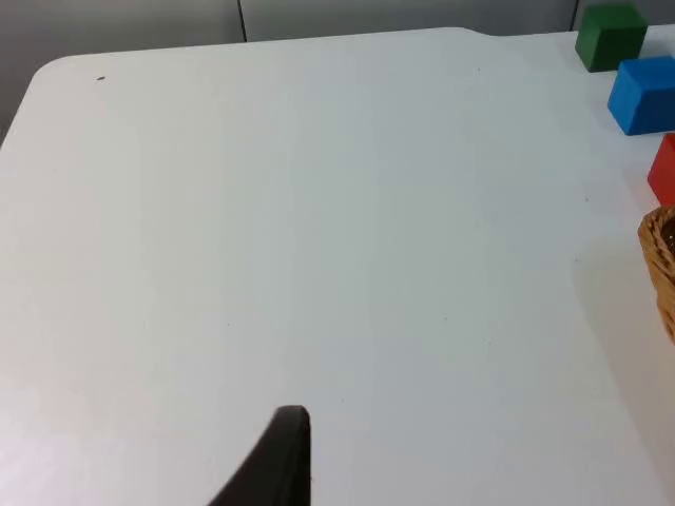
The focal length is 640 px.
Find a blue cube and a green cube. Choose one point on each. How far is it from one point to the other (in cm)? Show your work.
Blue cube: pixel (643, 95), depth ~ 58.1 cm
Green cube: pixel (611, 35), depth ~ 65.5 cm
Difference in the image plane ~ 8.0 cm
Depth difference = 65.5 - 58.1 = 7.4 cm
Total distance = sqrt(difference in the image plane**2 + depth difference**2) = sqrt(8.0**2 + 7.4**2) = 10.9 cm
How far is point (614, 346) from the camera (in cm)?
46.0
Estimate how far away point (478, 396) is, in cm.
43.8
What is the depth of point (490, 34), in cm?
82.1
